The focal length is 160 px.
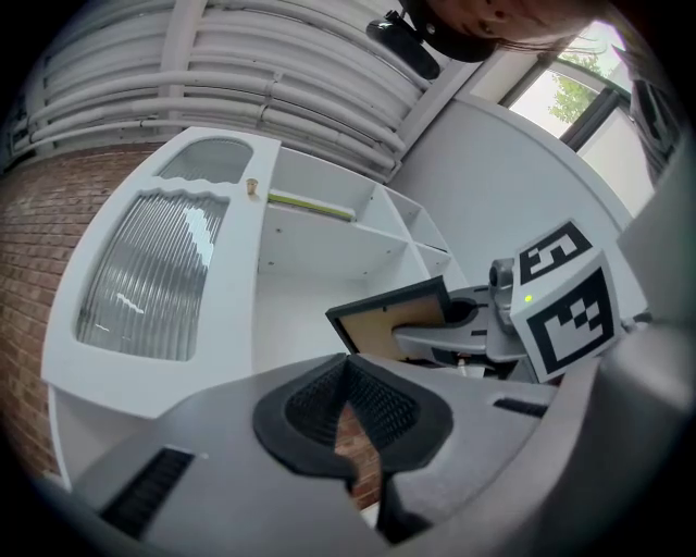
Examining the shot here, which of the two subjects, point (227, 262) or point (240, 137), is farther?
point (240, 137)

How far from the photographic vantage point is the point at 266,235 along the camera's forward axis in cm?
32.2

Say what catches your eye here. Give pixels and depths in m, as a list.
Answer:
- tan backing [393,325]: 0.174 m
- shelf [317,251]: 0.413 m

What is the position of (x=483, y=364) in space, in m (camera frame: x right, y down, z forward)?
(0.108, 0.071, 0.100)

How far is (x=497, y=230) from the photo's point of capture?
0.680 m

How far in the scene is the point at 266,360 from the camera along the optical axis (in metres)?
0.345

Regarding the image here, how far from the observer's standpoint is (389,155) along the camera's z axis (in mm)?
1103

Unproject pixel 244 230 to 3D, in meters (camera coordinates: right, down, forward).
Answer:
(-0.146, -0.065, 0.203)

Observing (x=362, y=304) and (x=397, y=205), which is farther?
(x=397, y=205)

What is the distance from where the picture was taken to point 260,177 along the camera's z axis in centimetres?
26.9

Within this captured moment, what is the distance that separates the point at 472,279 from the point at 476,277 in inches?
1.03

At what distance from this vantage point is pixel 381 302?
17.2 centimetres

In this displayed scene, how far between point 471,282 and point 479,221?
1.161ft

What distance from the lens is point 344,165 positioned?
1.104 m

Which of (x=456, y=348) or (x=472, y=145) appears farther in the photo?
(x=472, y=145)

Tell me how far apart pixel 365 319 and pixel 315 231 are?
23.7cm

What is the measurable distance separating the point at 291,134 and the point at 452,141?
43.67 inches

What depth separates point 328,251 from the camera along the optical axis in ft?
1.398
